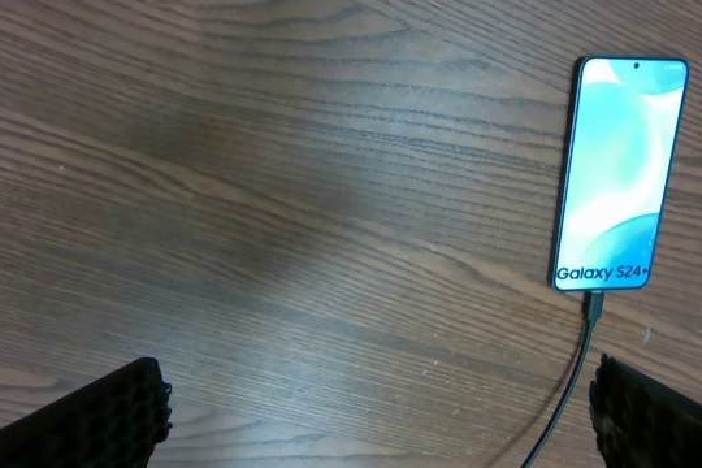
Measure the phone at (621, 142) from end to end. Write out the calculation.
Actual size ≈ 15.6 cm
Endpoints: (599, 289), (635, 58)
Size in the image = √((635 − 599)² + (289 − 58)²) = 234 px
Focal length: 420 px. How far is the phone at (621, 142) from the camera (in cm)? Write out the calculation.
Distance = focal length × actual size / size in the image = 420 × 15.6 / 234 = 28.0 cm
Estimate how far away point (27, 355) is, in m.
0.27
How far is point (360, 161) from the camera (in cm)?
26.7
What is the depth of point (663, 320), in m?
0.33
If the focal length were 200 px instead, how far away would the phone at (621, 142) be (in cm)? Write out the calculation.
Distance = focal length × actual size / size in the image = 200 × 15.6 / 234 = 13.3 cm
